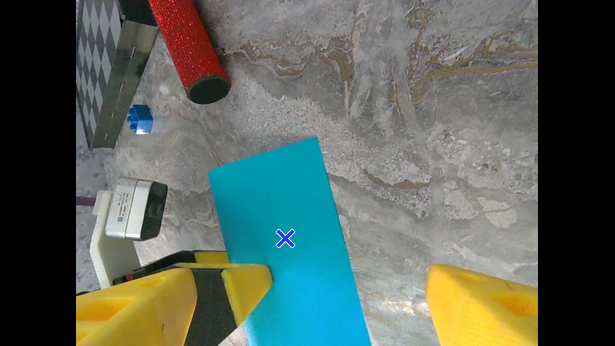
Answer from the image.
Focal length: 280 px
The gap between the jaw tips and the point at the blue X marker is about 0.106 metres.
